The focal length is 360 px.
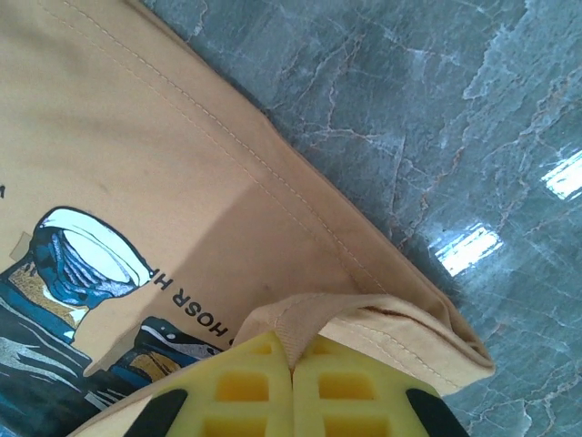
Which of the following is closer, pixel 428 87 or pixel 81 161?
pixel 428 87

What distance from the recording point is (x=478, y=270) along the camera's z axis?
128 mm

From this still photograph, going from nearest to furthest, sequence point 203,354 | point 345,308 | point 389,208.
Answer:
point 345,308, point 389,208, point 203,354

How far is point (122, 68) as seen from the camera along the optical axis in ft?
0.38

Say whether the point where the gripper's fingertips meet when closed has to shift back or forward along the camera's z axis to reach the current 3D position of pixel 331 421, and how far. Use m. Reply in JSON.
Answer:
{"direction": "back", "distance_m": 0.038}

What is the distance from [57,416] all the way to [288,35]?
0.24 m

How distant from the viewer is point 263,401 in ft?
0.20

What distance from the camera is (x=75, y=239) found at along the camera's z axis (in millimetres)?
149

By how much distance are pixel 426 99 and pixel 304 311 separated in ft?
0.24

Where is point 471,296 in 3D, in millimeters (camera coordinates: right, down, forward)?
(66, 30, 132)

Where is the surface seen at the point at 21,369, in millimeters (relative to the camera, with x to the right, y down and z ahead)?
(-148, 83, 190)

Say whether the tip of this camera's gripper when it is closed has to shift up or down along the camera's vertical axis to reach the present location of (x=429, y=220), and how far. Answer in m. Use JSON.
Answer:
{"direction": "up", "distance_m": 0.033}

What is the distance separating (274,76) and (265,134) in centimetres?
1.8

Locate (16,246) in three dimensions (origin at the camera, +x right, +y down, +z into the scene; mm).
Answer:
(-123, 14, 156)

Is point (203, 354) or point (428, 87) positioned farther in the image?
point (203, 354)

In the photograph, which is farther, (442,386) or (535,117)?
(442,386)

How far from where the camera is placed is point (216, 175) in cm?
12.7

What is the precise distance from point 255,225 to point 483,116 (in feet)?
0.27

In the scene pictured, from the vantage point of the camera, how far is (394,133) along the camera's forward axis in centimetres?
11.3

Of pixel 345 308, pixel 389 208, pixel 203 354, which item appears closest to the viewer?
pixel 345 308

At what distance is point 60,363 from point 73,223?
0.292ft

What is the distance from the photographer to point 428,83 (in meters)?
0.11

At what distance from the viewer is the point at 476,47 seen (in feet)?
0.33

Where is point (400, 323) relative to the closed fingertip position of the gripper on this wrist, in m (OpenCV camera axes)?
(0.034, 0.000, 0.022)

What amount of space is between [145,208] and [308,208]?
0.06 metres

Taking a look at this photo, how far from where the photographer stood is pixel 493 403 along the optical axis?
15.2 centimetres

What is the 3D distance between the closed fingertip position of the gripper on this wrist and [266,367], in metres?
0.02
